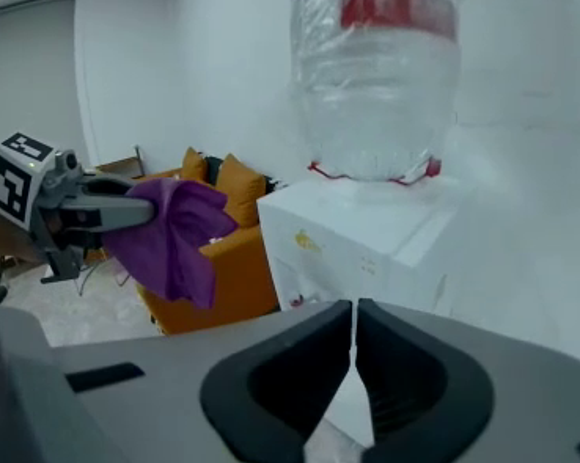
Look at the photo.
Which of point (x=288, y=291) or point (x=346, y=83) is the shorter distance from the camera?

Between point (x=288, y=291) and point (x=346, y=83), the one more in the foreground is point (x=346, y=83).

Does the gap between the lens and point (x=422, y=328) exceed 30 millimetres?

Yep.

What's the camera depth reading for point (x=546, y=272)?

The range from the camera to point (x=546, y=272) is 346 millimetres.

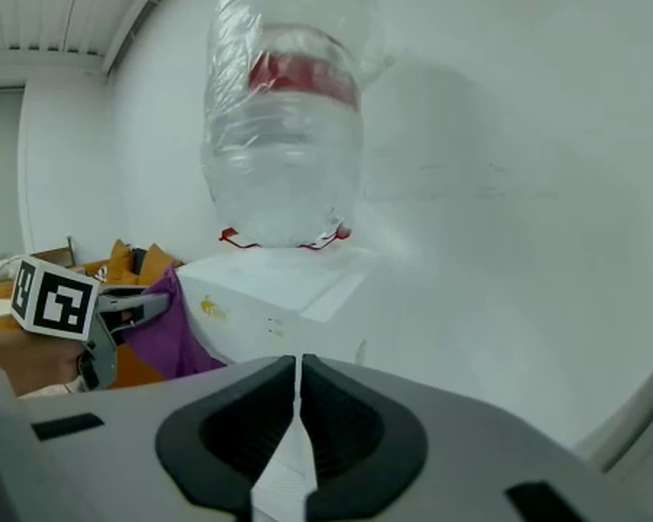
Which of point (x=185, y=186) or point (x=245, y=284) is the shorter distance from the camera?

Between point (x=185, y=186) and point (x=245, y=284), the one more in the foreground is point (x=245, y=284).

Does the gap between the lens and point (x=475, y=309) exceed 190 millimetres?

Yep.

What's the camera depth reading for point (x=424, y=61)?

The range from the camera to point (x=424, y=61) is 385 millimetres.

